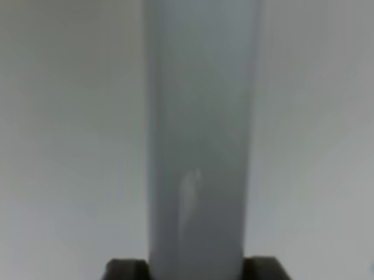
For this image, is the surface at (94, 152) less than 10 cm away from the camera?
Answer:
no
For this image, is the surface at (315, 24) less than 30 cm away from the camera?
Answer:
yes
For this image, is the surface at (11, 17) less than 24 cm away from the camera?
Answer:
yes
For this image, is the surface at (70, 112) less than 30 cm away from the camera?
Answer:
yes
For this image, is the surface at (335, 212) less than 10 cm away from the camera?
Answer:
no
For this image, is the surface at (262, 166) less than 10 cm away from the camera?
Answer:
no
